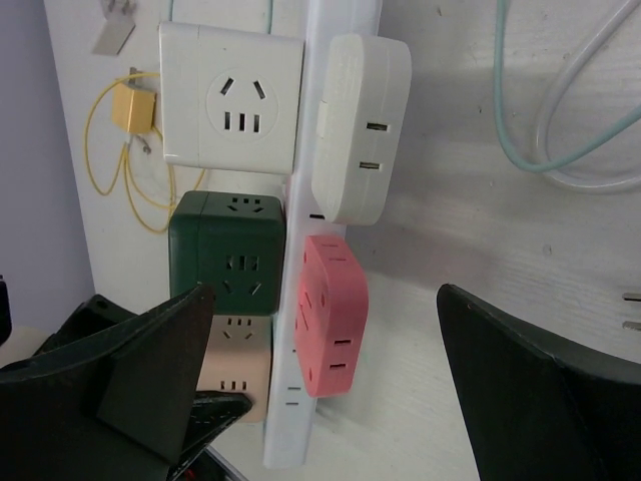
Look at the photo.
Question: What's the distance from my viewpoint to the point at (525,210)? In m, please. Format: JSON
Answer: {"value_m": 0.190}

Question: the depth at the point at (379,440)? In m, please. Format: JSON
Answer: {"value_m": 0.290}

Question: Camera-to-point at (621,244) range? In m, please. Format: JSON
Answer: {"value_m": 0.168}

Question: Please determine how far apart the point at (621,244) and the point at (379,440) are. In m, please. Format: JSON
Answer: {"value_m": 0.209}

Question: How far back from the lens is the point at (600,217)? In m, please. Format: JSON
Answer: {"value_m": 0.170}

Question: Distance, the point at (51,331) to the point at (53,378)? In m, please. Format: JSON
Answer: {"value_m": 0.718}

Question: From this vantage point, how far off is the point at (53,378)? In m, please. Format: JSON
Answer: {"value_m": 0.064}

